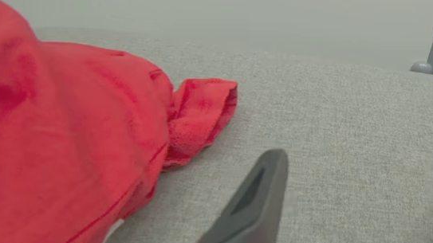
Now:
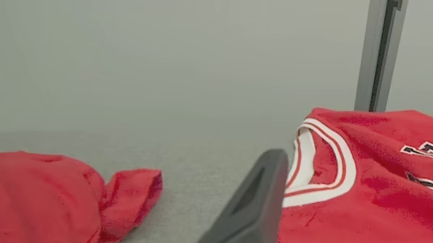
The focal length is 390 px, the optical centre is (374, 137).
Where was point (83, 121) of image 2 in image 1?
[148, 31]
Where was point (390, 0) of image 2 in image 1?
out of view
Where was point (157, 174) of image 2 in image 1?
[233, 86]
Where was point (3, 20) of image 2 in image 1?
out of view
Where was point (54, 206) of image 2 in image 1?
[114, 108]
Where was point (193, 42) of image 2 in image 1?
out of view
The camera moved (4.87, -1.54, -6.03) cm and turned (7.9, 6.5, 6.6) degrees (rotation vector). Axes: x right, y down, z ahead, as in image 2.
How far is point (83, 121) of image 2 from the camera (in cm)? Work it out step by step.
Match in image 1: (148, 31)
Lens distortion: too large to triangulate
Estimated depth ≈ 67.8 cm
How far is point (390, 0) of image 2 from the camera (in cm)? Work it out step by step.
Match in image 1: out of view, so can't triangulate
Estimated depth ≈ 69.0 cm
